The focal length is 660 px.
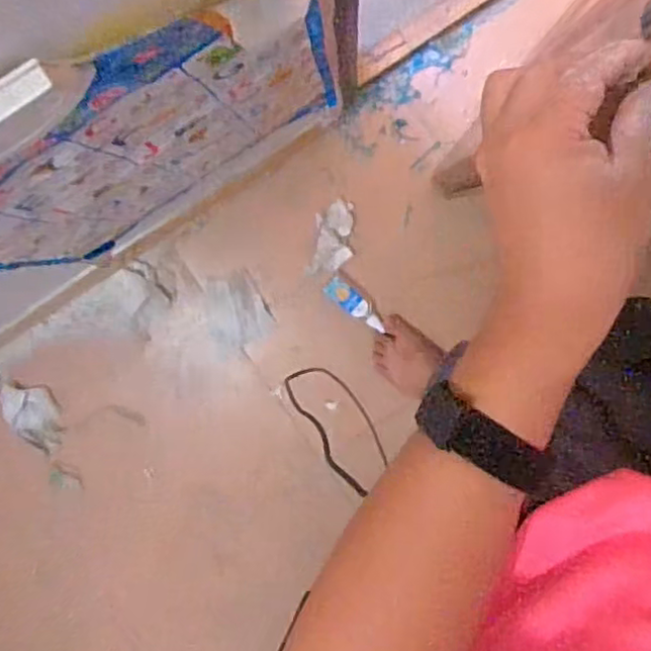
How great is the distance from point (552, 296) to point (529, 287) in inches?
0.43

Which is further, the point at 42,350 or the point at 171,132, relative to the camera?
the point at 42,350

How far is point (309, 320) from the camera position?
49.89 inches

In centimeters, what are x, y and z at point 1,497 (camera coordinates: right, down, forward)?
(-70.3, 37.3, 148.7)

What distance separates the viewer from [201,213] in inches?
48.59

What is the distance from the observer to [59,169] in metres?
0.528

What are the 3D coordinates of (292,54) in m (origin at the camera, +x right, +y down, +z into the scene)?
(-0.028, -0.236, 0.570)

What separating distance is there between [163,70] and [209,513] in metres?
1.127

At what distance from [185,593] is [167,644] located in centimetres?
11.8

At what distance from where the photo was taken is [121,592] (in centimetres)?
154.5

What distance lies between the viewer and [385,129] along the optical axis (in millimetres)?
1187

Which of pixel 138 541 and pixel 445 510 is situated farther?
pixel 138 541

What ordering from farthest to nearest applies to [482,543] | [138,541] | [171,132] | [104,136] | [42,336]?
1. [138,541]
2. [42,336]
3. [171,132]
4. [104,136]
5. [482,543]

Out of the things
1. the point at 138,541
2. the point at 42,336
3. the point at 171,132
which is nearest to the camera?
the point at 171,132

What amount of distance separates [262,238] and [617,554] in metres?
0.999

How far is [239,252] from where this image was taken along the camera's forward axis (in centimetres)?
125.6

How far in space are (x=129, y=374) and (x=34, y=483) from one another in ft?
1.100

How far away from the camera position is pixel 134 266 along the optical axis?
4.205 ft

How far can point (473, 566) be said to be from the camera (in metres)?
0.308

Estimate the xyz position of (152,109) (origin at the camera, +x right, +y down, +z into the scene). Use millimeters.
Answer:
(-135, -169, 518)

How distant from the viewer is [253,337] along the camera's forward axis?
4.227ft

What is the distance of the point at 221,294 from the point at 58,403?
1.353ft
